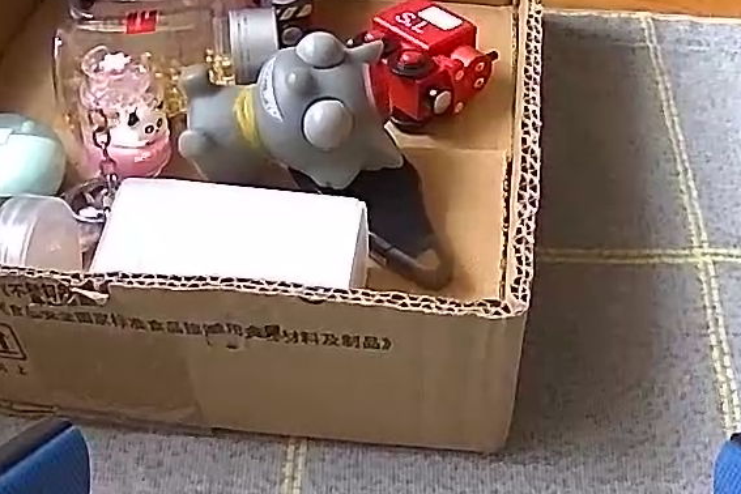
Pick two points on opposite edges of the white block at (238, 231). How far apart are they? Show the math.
True span ≈ 8.6 cm
Edge pixels: (106, 224), (367, 239)
Span in the image = √((367 − 106)² + (239 − 224)²) = 261 px
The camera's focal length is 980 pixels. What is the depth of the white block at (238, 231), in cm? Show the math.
Depth = focal length × true span ÷ span in the image = 980 × 8.6 ÷ 261 = 32.3 cm
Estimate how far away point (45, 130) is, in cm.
36.4
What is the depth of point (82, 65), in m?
0.359
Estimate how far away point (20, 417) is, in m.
0.319
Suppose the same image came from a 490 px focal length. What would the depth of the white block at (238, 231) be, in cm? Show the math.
Depth = focal length × true span ÷ span in the image = 490 × 8.6 ÷ 261 = 16.1 cm
